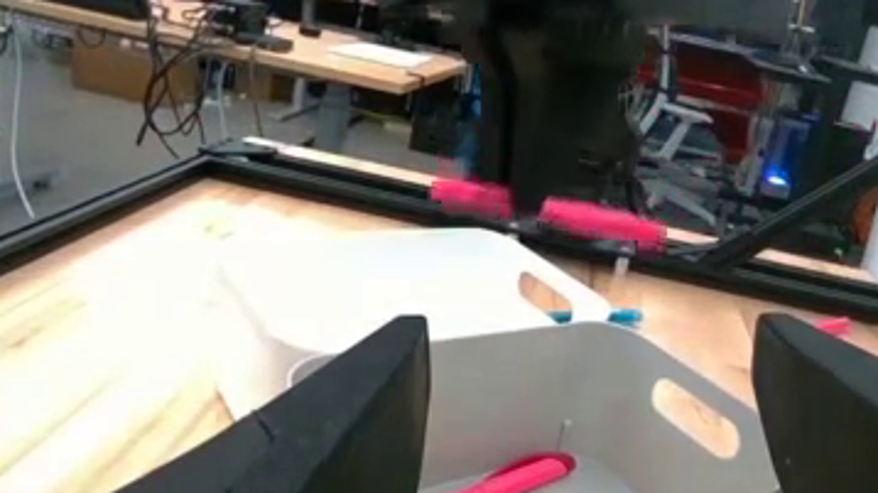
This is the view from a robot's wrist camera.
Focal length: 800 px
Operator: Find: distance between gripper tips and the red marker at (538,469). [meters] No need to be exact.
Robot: 0.32 meters.
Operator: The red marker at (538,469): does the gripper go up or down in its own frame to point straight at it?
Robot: Down.
